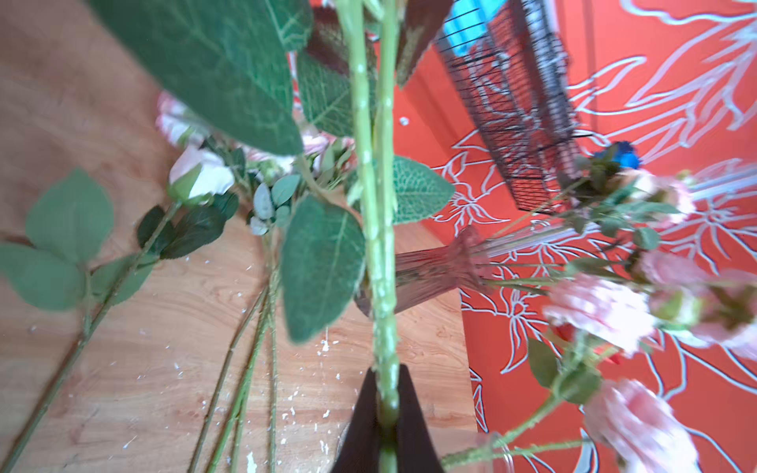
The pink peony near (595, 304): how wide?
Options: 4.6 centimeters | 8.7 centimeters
4.6 centimeters
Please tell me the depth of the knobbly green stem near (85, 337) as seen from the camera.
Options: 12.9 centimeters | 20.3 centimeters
20.3 centimeters
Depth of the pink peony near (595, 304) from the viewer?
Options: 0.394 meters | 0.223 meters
0.223 meters
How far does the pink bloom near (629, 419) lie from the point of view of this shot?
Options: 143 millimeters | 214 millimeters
214 millimeters
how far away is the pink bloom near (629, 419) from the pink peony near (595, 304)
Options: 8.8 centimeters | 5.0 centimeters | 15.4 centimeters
8.8 centimeters
